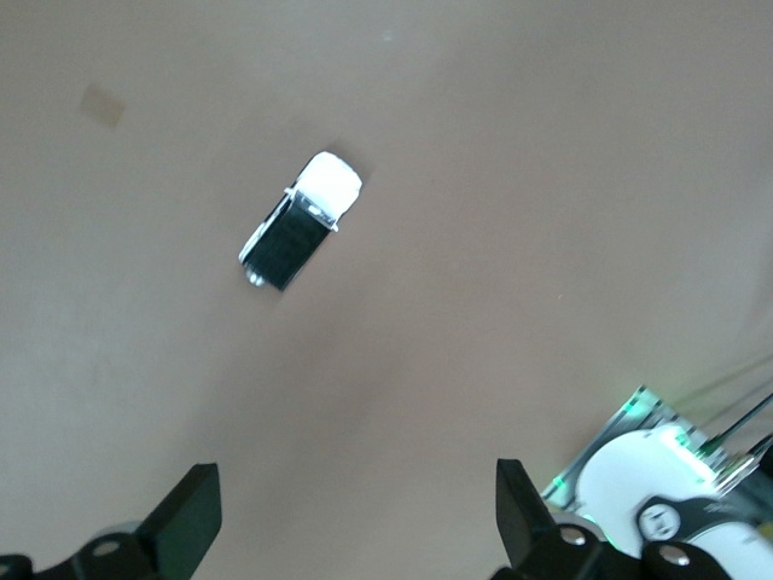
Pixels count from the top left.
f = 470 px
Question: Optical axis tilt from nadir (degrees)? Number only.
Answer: 21

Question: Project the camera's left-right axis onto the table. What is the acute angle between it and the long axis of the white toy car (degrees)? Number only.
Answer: 46

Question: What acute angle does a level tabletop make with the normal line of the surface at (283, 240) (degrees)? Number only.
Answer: 83

